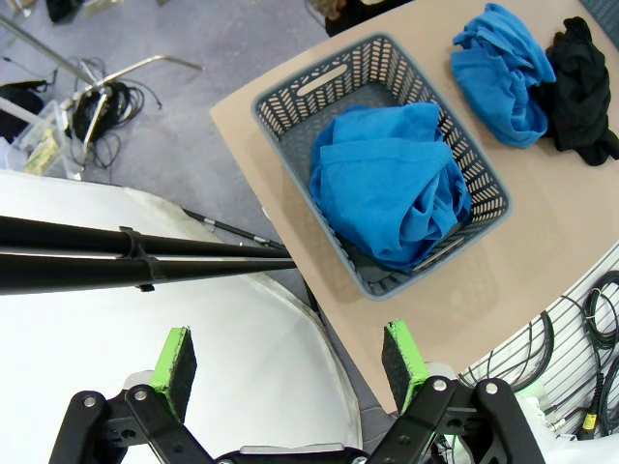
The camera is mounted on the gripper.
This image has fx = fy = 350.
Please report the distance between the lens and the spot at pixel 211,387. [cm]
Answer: 59.6 centimetres
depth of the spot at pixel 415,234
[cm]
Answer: 36.4 centimetres
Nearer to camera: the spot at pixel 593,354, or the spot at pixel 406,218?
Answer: the spot at pixel 406,218
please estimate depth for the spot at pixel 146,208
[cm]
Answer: 144.7 centimetres
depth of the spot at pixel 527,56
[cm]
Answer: 41.2 centimetres
